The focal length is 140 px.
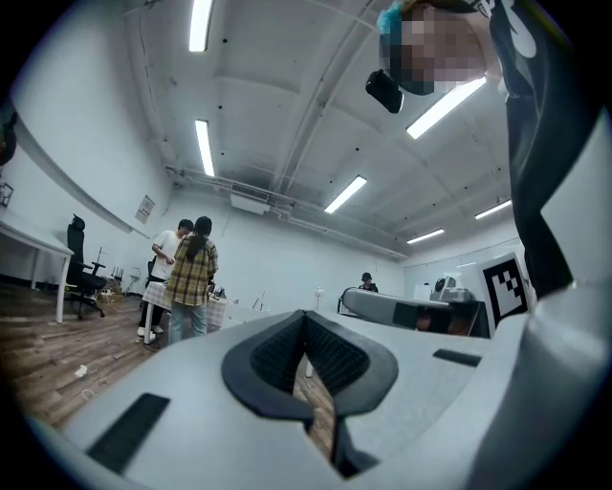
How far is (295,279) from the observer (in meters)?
3.682

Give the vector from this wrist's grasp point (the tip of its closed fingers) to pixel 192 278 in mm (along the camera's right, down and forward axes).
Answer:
(-1003, 293, 978)

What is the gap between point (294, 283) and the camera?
3637 millimetres

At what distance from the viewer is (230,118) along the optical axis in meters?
1.847

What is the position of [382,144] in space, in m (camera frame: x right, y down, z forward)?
(1.452, -1.770, 2.186)

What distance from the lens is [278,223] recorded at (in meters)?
3.935

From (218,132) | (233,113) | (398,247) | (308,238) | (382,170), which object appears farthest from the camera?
(398,247)

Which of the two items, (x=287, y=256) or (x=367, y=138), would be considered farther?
(x=287, y=256)

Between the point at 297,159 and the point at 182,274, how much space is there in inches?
108.95

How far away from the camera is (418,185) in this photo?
2857mm

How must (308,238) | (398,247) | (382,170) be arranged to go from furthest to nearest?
(398,247) > (308,238) > (382,170)

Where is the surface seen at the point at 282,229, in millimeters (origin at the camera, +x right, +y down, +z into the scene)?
(-576, -313, 3927)

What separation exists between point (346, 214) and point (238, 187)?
10.841 feet

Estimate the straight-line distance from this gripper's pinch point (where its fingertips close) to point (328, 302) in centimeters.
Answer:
412.9

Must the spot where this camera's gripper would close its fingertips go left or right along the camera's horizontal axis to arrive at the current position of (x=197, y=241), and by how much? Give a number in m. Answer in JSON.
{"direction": "left", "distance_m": 0.992}

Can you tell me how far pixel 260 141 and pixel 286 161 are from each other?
0.625m

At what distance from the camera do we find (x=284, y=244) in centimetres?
383.0

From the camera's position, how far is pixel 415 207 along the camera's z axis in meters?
3.598

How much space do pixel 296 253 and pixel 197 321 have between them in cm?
294.1

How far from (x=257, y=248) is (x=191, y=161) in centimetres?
266.5

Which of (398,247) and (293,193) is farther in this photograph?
(398,247)

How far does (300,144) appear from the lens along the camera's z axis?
239.3 cm

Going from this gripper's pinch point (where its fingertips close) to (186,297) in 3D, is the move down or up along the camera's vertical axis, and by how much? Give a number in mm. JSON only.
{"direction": "down", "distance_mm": 453}

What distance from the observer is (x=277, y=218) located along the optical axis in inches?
155.90

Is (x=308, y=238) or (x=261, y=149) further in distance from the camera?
(x=308, y=238)

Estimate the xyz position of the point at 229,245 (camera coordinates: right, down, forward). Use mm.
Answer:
(-1815, 122, 3335)

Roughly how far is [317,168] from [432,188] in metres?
2.971
